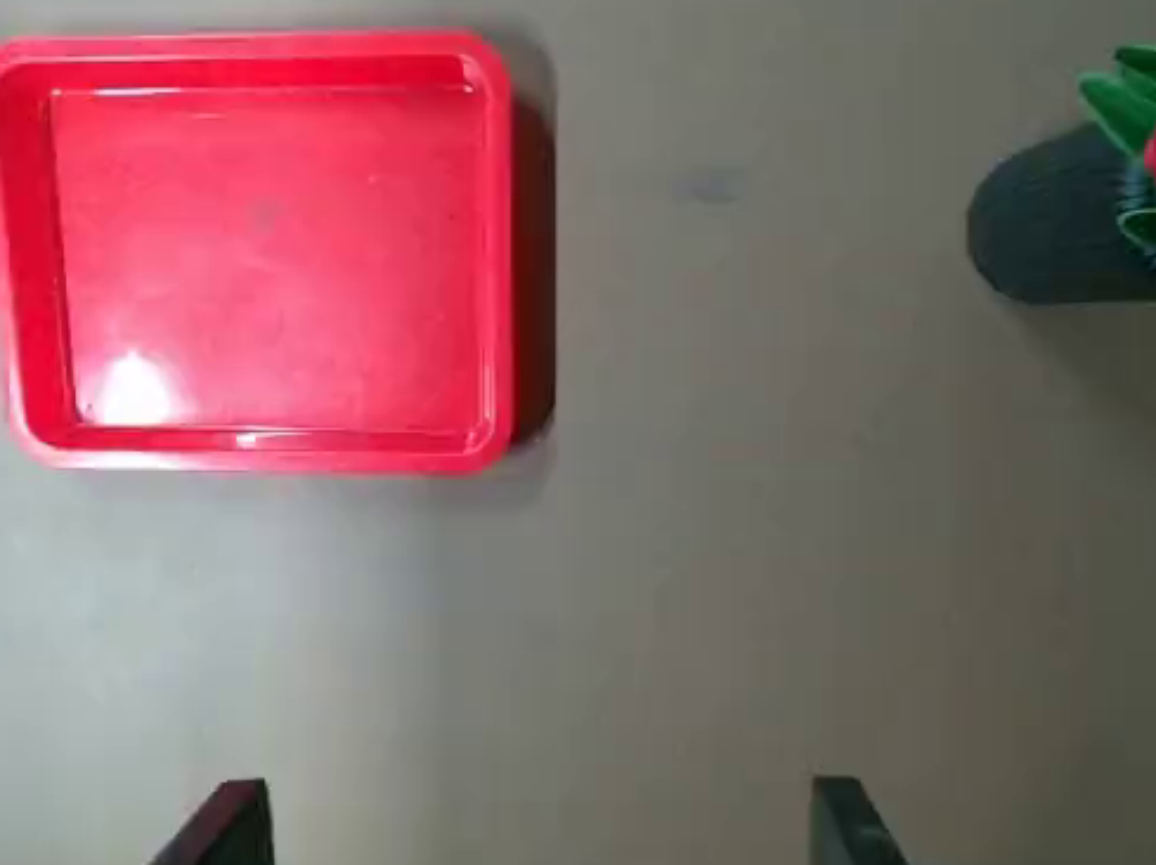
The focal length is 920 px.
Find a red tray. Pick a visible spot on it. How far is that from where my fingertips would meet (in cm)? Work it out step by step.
Where the fingertips would meet: at (548, 785), depth ≈ 15.6 cm
Red tray: at (251, 230), depth ≈ 58.6 cm
Ahead = object depth - fingertip depth = 58.6 - 15.6 = 43.0 cm
Right of the fingertips ≈ -21.4 cm
Down from the fingertips ≈ -20.5 cm
Total distance = sqrt(ahead^2 + right^2 + down^2) = sqrt(43.0^2 + (-21.4)^2 + (-20.5)^2) = 52.2 cm
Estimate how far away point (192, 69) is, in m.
0.555
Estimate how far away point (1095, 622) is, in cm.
59.3
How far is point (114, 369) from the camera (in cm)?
60.7
